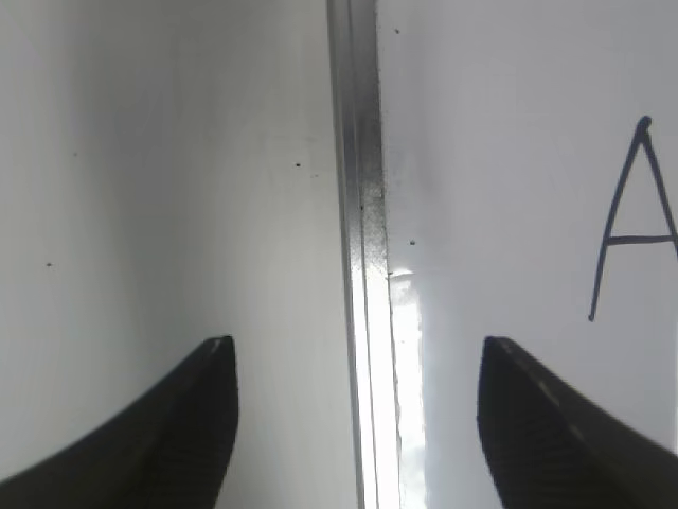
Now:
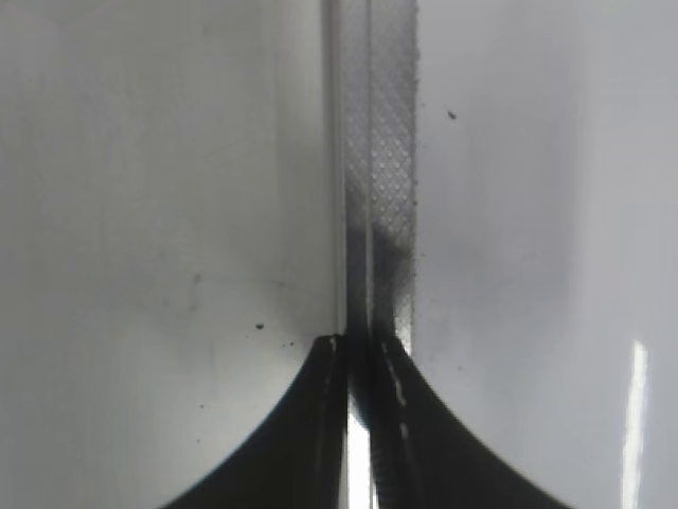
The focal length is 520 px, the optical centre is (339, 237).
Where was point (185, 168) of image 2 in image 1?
[246, 77]
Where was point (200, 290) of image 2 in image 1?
[256, 148]
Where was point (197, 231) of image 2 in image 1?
[253, 114]
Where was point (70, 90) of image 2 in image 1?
[186, 36]
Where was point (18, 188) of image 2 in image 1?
[159, 91]
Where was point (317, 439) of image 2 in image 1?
on the gripper
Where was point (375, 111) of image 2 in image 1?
[348, 40]
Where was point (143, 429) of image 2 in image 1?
[226, 232]
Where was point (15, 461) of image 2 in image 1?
[155, 249]
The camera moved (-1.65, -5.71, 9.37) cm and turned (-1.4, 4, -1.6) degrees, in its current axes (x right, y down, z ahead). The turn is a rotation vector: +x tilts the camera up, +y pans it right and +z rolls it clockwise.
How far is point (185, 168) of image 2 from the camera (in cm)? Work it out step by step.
In image 1: (246, 77)
Lens distortion: small
Without the rotation = (246, 77) rotated by (1.4, -4, 1.6) degrees = (212, 57)
Shift in y = 57 - 168 = -111 px
Pixels from centre = 57 - 237 = -180 px
Depth = (focal length · move down - pixels from centre · move ahead) / shift = (520 · (-5.71) - (-180) · 9.37) / (-111) = (-2969.2 - (-1686.6)) / (-111) = -1282.6 / (-111) = 11.6 cm
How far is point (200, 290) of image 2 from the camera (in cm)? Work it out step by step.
In image 1: (256, 148)
Lens distortion: small
Without the rotation = (256, 148) rotated by (1.4, -4, 1.6) degrees = (221, 131)
Shift in y = 131 - 290 = -159 px
Pixels from centre = 131 - 237 = -106 px
Depth = (focal length · move down - pixels from centre · move ahead) / shift = (520 · (-5.71) - (-106) · 9.37) / (-159) = (-2969.2 - (-993.22)) / (-159) = -1975.98 / (-159) = 12.4 cm
